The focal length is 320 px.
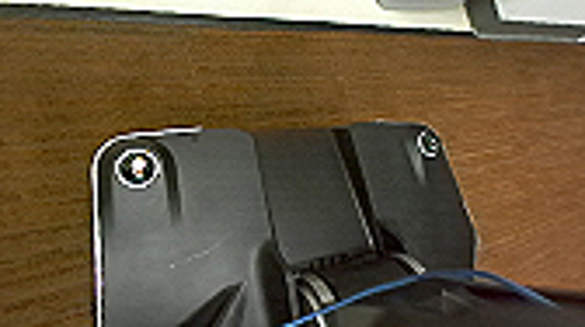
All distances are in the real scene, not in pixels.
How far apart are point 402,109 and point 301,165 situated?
0.554m

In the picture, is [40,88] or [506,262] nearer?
[40,88]

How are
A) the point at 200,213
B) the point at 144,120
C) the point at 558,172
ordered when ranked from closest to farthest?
the point at 200,213 < the point at 144,120 < the point at 558,172

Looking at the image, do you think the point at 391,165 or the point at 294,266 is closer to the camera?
the point at 294,266

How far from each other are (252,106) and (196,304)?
0.512 metres

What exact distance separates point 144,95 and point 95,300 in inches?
19.78

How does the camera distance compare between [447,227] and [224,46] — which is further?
[224,46]

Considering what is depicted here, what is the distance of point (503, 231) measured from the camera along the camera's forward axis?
3.597 ft

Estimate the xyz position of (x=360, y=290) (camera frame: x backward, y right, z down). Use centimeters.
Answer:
(-39.5, 8.5, 15.9)

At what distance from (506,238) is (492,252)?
0.093 metres

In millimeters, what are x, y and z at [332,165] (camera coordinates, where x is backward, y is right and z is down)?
(-600, 76, 3)

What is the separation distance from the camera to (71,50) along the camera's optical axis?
0.685 meters

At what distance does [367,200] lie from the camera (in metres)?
0.562

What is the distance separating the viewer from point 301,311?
0.400 m

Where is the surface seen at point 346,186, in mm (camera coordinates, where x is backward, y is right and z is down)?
(-591, 101, 42)

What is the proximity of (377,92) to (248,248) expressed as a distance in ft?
2.263

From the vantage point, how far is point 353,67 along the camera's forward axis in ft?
3.126

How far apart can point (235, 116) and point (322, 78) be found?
0.964 feet

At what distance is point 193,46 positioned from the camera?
794 mm

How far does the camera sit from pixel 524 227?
1137mm

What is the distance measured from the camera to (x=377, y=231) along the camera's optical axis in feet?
1.795

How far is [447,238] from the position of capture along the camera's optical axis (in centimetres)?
60.4

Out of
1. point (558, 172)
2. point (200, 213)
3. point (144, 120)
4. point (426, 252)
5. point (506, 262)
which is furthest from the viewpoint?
point (558, 172)
